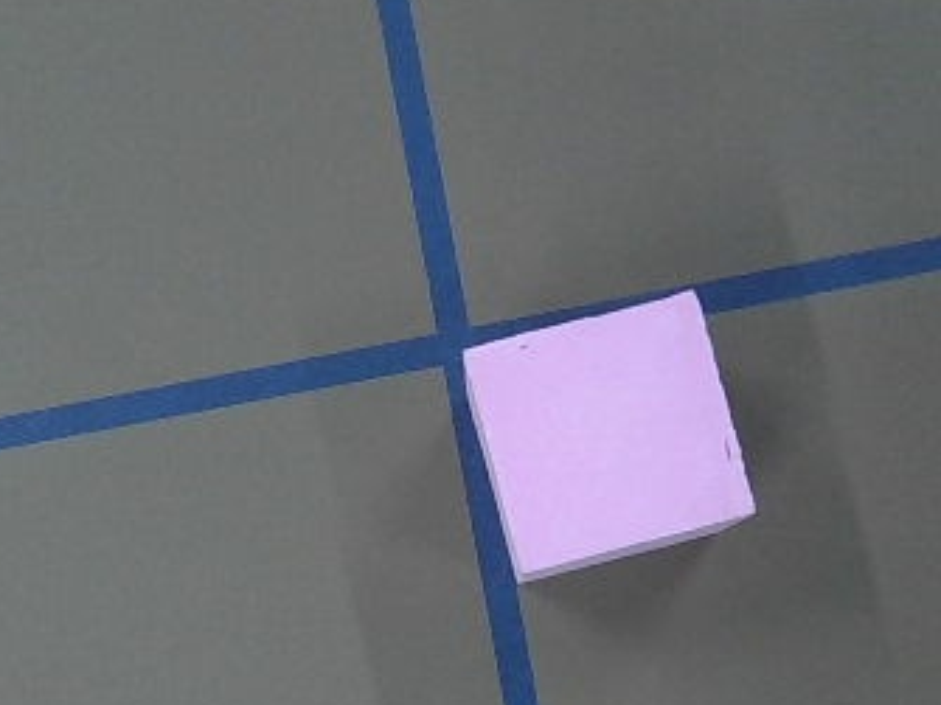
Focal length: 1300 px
<question>teleop here, will the light pink cube seen at (602, 417) fit between the pads at 9 cm open? Write 1 for yes and 0 for no.</question>
<answer>1</answer>
